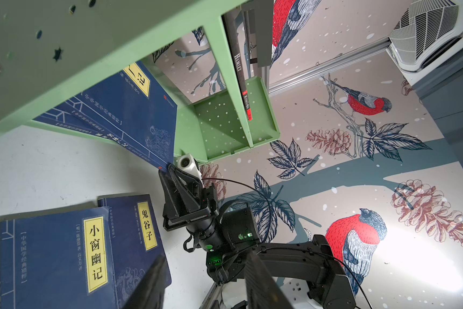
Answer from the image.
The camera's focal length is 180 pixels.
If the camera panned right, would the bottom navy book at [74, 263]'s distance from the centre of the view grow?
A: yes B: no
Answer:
A
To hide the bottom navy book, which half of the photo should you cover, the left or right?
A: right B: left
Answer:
B
